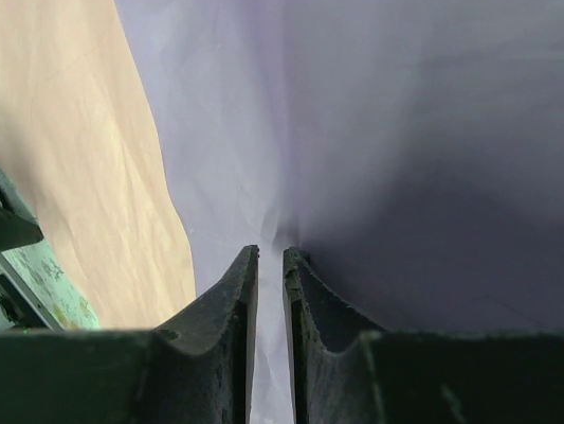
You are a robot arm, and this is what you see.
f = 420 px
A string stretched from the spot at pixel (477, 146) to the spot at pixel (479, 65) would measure 1.8 cm.
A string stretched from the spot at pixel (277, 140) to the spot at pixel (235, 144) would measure 2.1 cm.
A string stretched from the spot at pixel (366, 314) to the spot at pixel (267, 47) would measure 9.0 cm.
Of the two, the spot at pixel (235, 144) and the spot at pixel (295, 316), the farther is the spot at pixel (235, 144).
